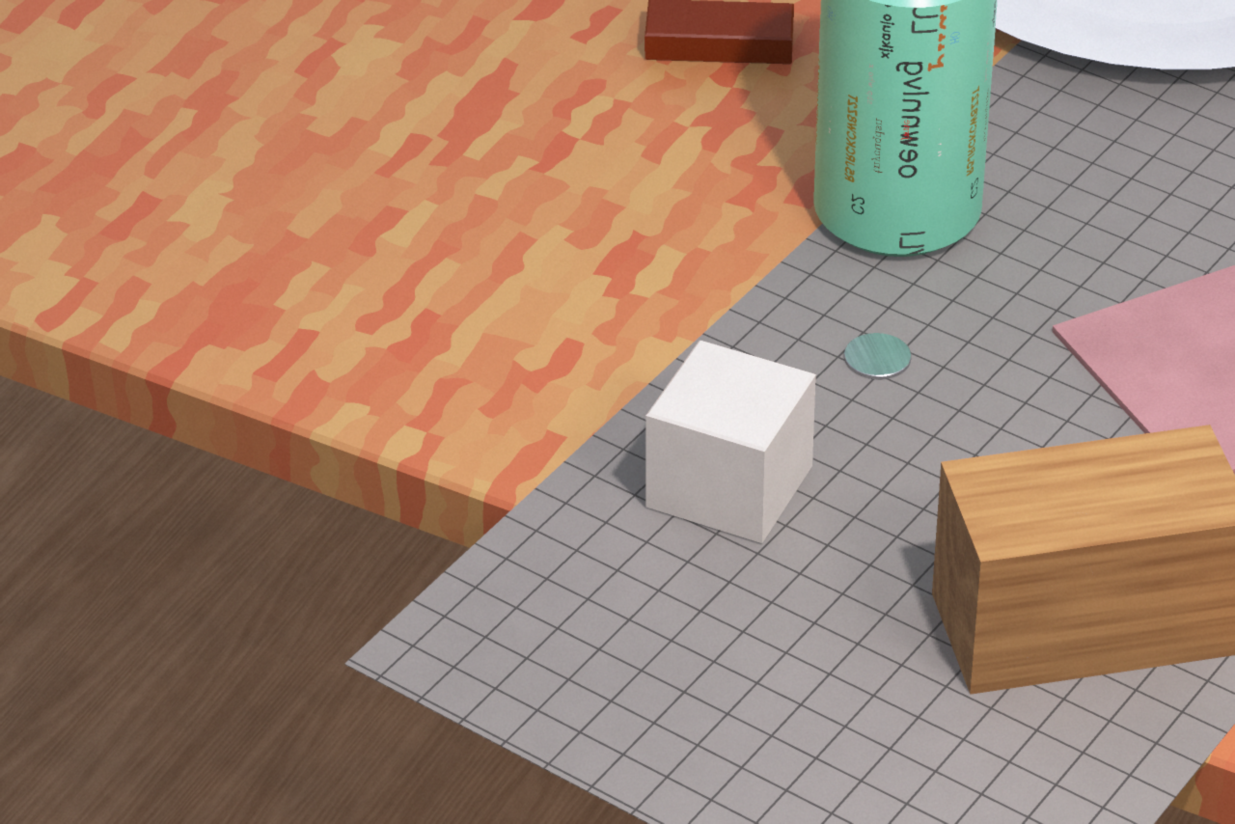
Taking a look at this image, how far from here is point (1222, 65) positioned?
1437mm

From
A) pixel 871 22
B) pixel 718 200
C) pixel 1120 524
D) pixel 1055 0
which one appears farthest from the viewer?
pixel 1055 0

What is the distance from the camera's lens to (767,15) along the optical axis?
4.822 feet

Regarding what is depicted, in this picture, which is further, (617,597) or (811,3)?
(811,3)

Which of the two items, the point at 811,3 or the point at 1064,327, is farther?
the point at 811,3

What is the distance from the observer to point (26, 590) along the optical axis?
8.209 ft

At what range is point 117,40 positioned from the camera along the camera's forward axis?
148.4 cm

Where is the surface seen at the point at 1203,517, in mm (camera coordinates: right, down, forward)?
(192, 35, 1168)

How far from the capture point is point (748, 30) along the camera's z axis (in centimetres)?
146.2

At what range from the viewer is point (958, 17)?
129.5 centimetres

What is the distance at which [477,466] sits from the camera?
4.204ft

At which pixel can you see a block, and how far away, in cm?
(719,31), 146.2 cm

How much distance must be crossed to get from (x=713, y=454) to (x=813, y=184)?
20.7 centimetres

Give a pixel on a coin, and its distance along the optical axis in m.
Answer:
(877,356), 1.322 m

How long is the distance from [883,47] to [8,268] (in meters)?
0.346

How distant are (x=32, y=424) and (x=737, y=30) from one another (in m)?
1.280

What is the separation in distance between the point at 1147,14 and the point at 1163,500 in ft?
1.206

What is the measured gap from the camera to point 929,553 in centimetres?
124.5

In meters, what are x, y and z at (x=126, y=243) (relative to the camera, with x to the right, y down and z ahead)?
(-0.190, -0.065, 1.380)
